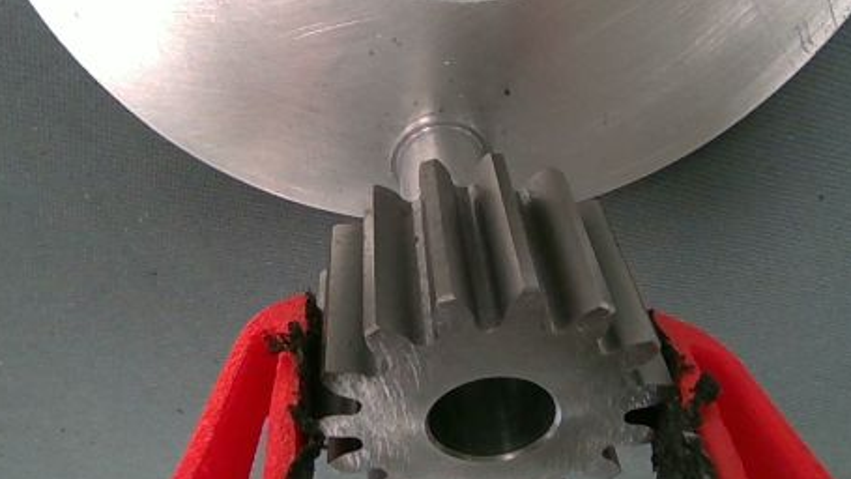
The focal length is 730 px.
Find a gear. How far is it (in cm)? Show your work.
Position in the image: (490, 348)
Edges: (325, 337), (654, 332)
Apparent size = √((654 − 325)² + (337 − 332)²) = 329 px
Physical size ≈ 3.5 cm
Depth = focal length × physical size ÷ apparent size = 730 × 3.5 ÷ 329 = 7.8 cm
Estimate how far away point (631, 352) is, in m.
0.077
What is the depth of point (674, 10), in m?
0.115
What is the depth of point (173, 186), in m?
0.131
